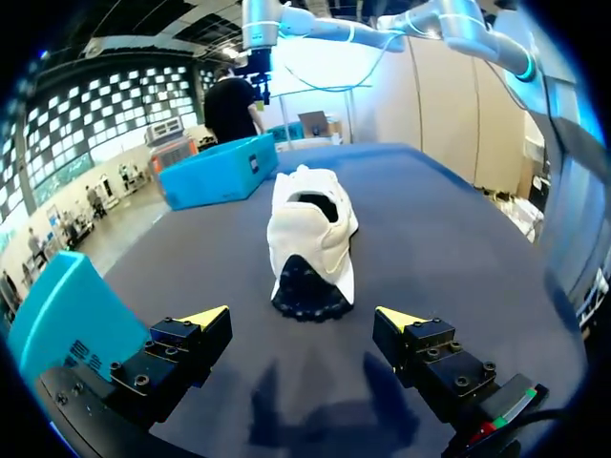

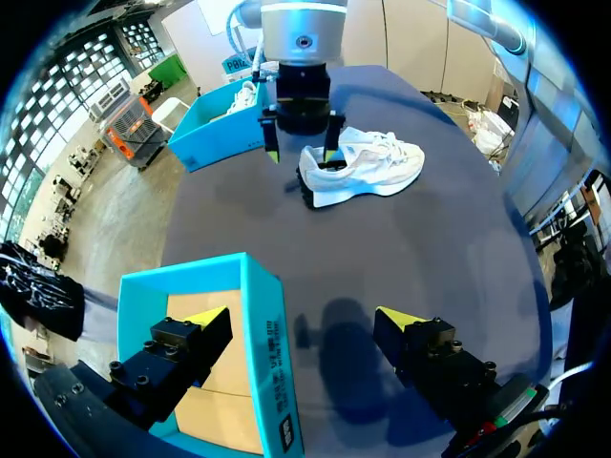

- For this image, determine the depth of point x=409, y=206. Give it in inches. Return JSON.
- {"estimate_in": 14.8}
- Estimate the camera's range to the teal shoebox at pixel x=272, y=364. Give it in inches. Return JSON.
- {"estimate_in": 8.8}
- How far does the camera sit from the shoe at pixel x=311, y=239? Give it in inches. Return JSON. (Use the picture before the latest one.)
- {"estimate_in": 6.5}
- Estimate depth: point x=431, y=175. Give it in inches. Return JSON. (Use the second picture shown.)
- {"estimate_in": 15.8}
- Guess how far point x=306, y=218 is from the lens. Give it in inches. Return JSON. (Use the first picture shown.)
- {"estimate_in": 6.2}
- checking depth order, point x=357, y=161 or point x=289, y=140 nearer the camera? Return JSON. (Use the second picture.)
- {"estimate": "point x=357, y=161"}
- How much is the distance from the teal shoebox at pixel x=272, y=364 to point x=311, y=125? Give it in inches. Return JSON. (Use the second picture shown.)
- {"estimate_in": 12.2}
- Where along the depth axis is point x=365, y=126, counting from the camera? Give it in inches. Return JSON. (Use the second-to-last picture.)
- {"estimate_in": 76.6}
